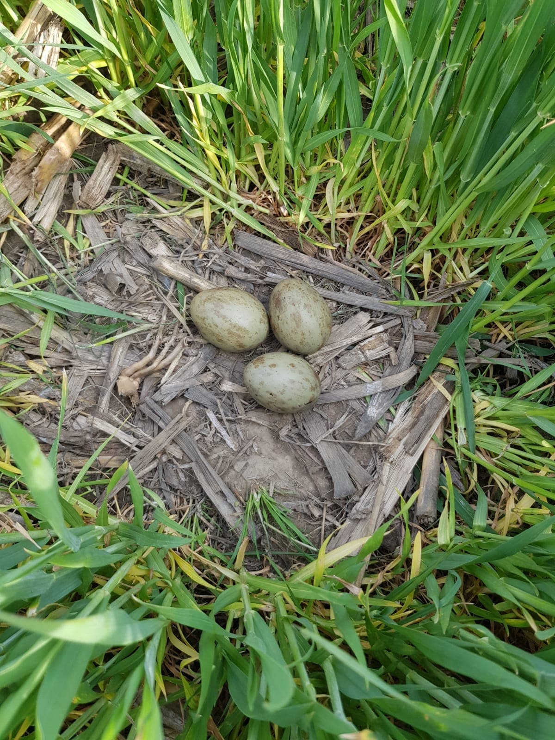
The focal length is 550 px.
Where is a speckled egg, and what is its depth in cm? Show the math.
Location: (229, 319)
Edge pixels: (191, 302), (267, 335)
Apparent size = sqrt((267 - 191)^2 + (335 - 302)^2) = 83 px
True size ≈ 6.3 cm
Distance = focal length * true size / apparent size = 550 * 6.3 / 83 = 41.7 cm
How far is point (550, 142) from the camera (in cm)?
33.9
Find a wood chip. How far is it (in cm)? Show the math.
Location: (395, 462)
Edge pixels: (336, 547), (444, 378)
Apparent size = sqrt((444 - 336)^2 + (547 - 378)^2) = 201 px
True size ≈ 15.1 cm
Distance = focal length * true size / apparent size = 550 * 15.1 / 201 = 41.3 cm
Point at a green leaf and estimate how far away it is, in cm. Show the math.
Location: (453, 331)
Edge pixels: (414, 387), (489, 283)
Apparent size = sqrt((489 - 414)^2 + (387 - 283)^2) = 128 px
True size ≈ 9.3 cm
Distance = focal length * true size / apparent size = 550 * 9.3 / 128 = 40.0 cm
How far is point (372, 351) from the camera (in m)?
0.443
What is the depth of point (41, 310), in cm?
42.8
